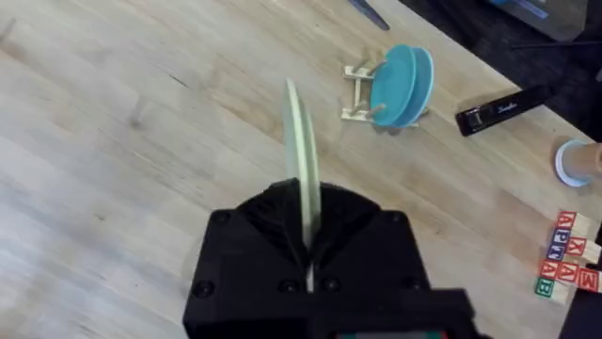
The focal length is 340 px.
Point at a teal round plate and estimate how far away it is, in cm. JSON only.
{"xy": [393, 81], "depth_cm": 47.6}
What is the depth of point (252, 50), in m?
0.517
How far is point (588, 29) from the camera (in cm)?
179.5
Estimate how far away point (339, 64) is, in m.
0.544
